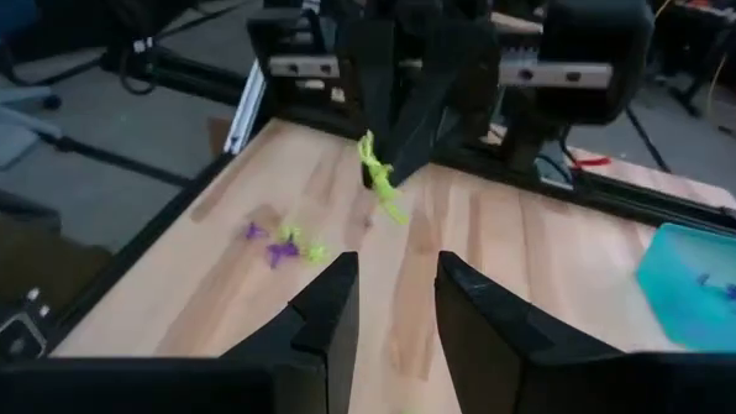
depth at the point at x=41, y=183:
155.0 centimetres
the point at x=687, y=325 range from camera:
39.0 centimetres
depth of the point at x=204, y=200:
43.2 centimetres
